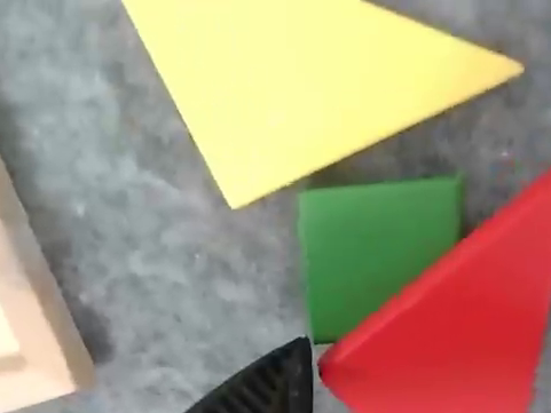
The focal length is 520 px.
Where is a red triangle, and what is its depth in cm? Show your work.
Pixel: (469, 366)
Edges: (363, 321), (539, 357)
Size in the image = sqrt((539 - 363)^2 + (357 - 321)^2) = 180 px
True size: about 3.7 cm
Distance = focal length * true size / size in the image = 520 * 3.7 / 180 = 10.7 cm
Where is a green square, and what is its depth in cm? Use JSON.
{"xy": [377, 251], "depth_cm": 11.6}
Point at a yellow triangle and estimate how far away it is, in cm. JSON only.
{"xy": [307, 81], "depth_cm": 10.8}
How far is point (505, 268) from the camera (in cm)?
10.3
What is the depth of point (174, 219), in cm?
12.6
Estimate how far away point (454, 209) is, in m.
0.114
